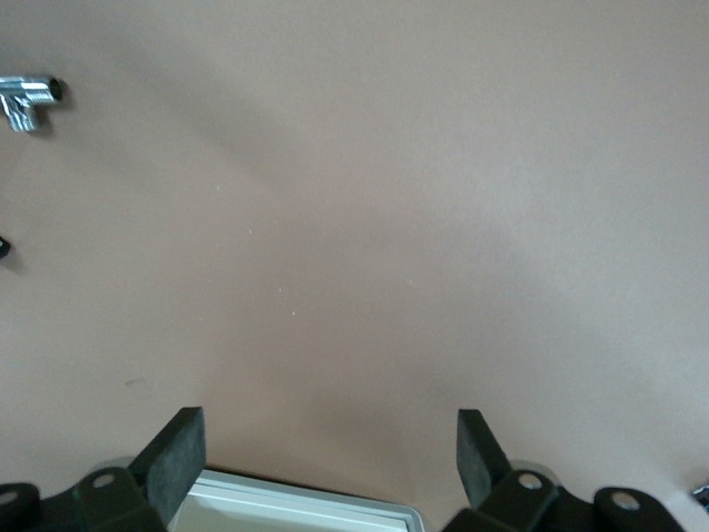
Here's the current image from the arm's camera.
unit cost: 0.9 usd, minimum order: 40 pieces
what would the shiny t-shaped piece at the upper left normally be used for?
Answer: it's normally used to join pipes or tubes together.
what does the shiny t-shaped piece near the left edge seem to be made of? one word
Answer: metal
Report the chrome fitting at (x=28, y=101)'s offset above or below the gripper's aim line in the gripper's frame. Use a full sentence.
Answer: To bring the jaws onto the chrome fitting at (x=28, y=101) vertically in the wrist view, the gripper should travel 16.8 cm up.
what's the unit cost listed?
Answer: 0.9 usd
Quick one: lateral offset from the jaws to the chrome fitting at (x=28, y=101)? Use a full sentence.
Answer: The arm's lateral step to align the jaws with the chrome fitting at (x=28, y=101) is 22.0 cm left.
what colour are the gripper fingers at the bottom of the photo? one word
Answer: black
